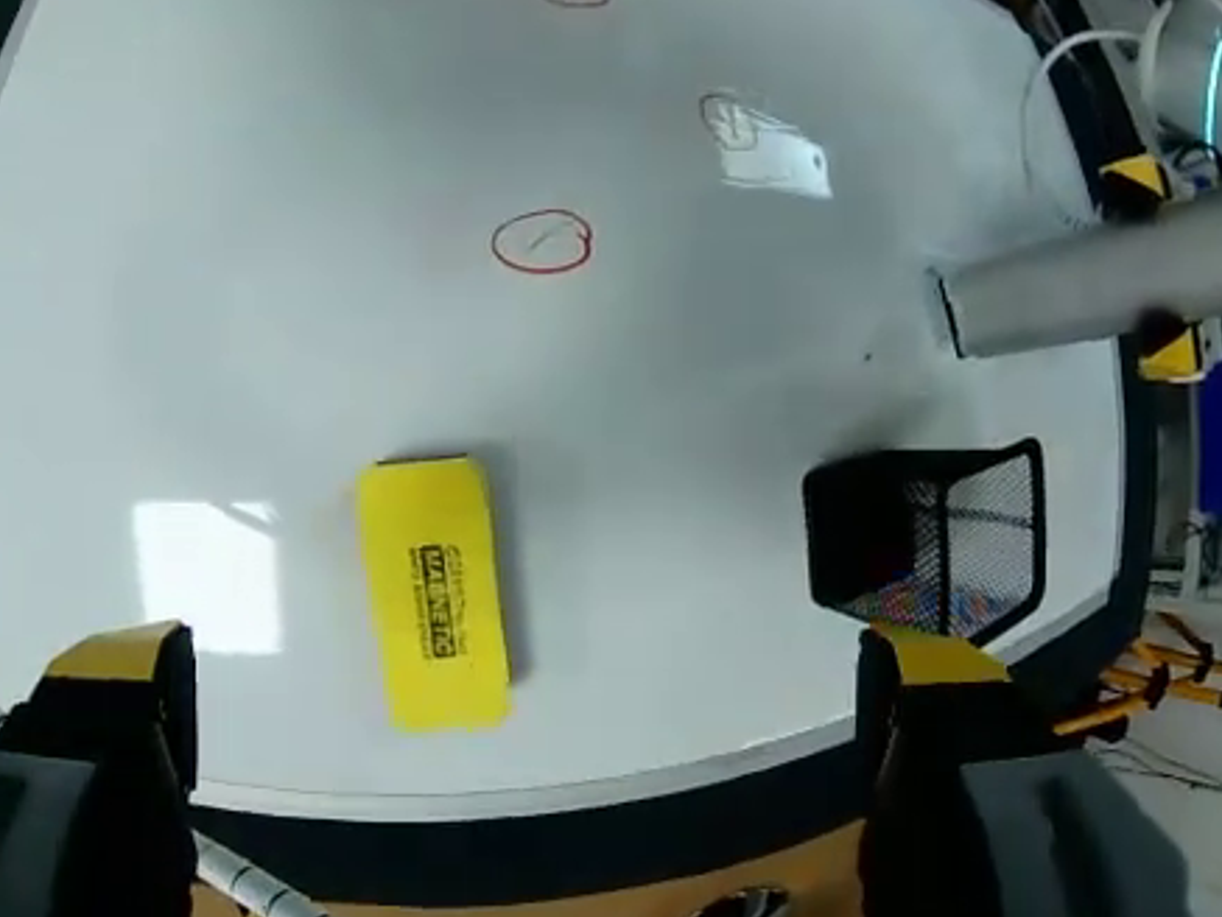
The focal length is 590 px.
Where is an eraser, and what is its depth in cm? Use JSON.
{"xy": [432, 588], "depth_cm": 21.0}
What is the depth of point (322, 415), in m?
0.236
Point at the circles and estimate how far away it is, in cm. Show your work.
Pixel: (541, 244)
Opposite edges: (490, 241), (591, 241)
Span in pixels = 591 - 490 = 101 px
Real span ~ 4.5 cm
Distance from the camera = focal length * real span / span in pixels = 590 * 4.5 / 101 = 26.3 cm
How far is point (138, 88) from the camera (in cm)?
23.4
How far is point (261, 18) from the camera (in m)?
0.248
